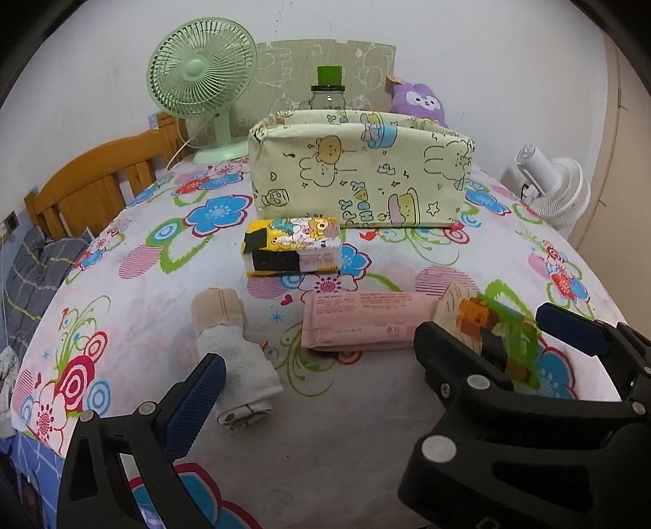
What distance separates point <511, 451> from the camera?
3.5 cm
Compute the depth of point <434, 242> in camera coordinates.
21.6 cm
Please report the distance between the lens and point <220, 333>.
12.8 cm
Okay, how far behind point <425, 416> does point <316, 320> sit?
3.7 cm
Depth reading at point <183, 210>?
27.5 cm
